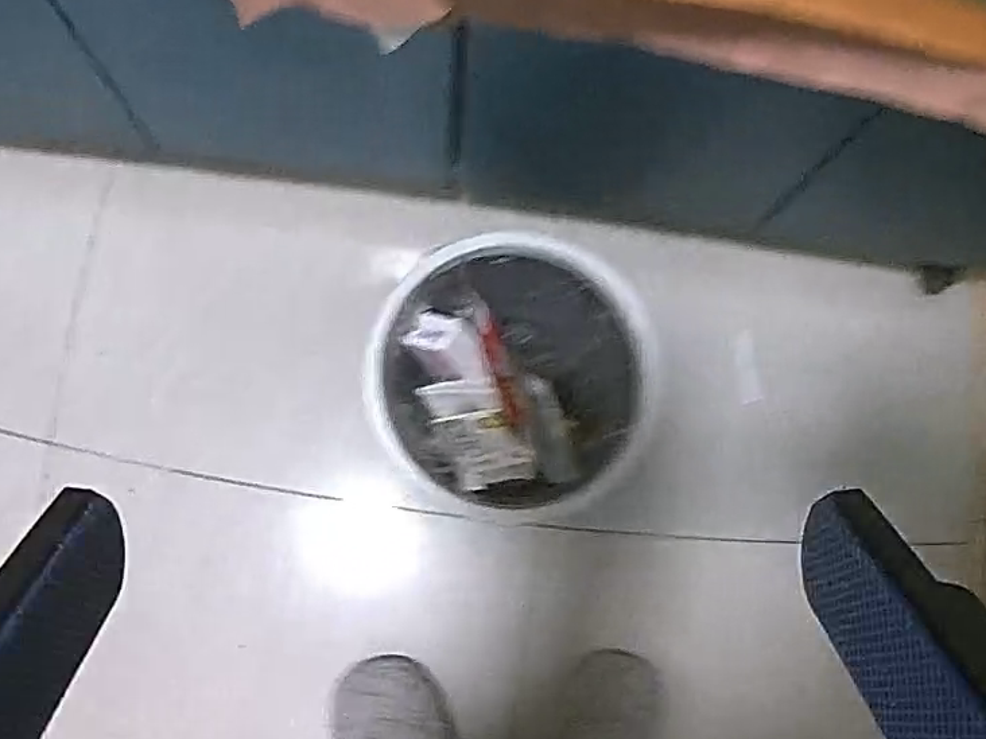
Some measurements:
If the blue cabinets near (x=249, y=54) were shoved to the right across the picture, would it head toward the middle or the edge? Answer in JSON.
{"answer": "the middle"}
If you cut the photo in half but wanted to keep the part of the blue cabinets near (x=249, y=54), which half would you throw away, right or left? Answer in JSON.
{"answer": "right"}
